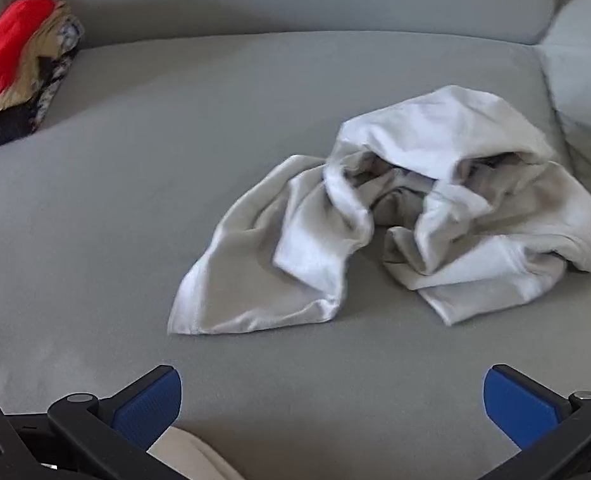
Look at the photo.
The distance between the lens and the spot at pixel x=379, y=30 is 62.4 cm.
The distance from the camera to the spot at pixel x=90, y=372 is 29.8 cm.
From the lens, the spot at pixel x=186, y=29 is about 67.3 cm away.
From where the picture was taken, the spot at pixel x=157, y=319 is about 32.4 cm away.
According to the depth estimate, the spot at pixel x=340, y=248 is 31.3 cm from the camera.
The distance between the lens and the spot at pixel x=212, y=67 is 57.8 cm.
